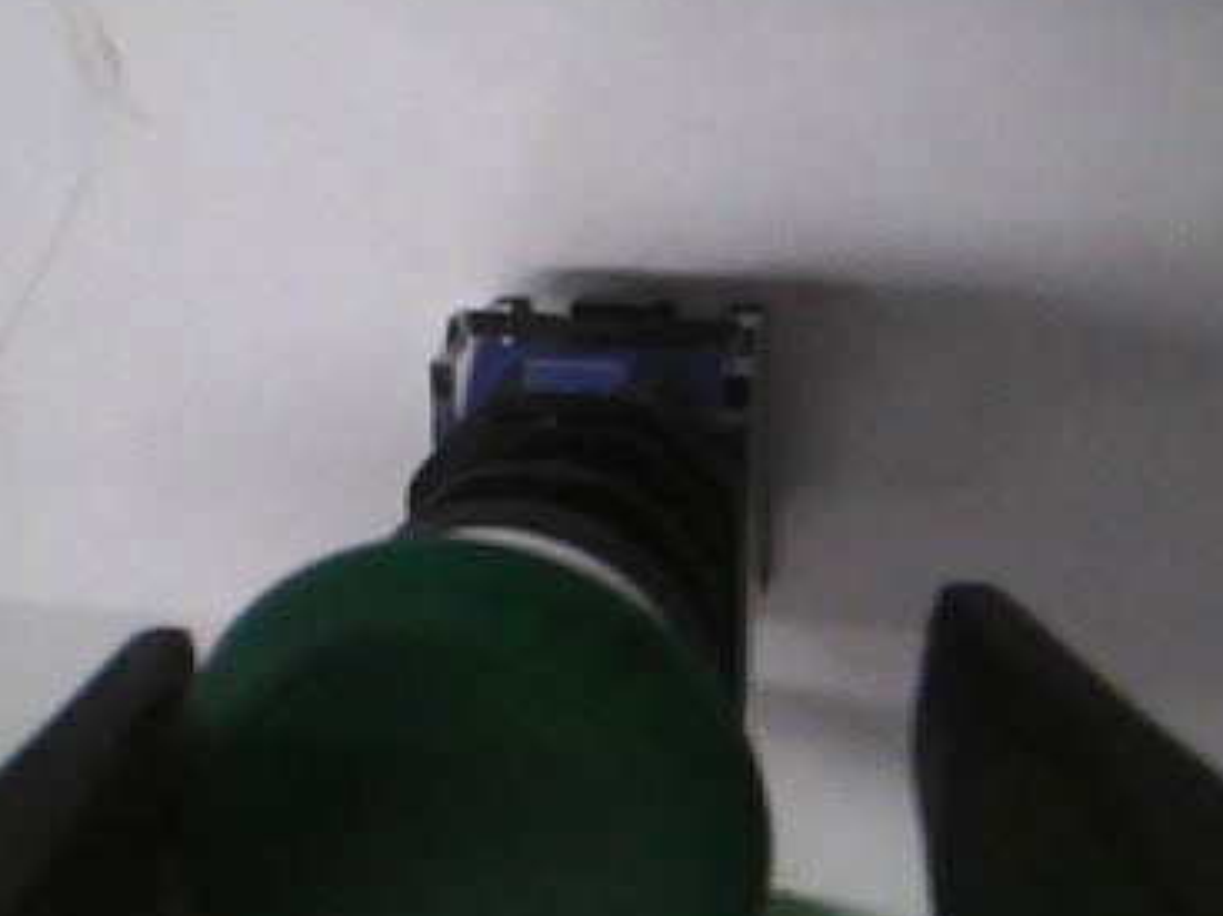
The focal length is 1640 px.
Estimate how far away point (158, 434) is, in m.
0.186
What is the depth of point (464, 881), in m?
0.101
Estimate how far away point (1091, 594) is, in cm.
17.0
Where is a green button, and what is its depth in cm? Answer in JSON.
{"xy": [478, 834], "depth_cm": 10.0}
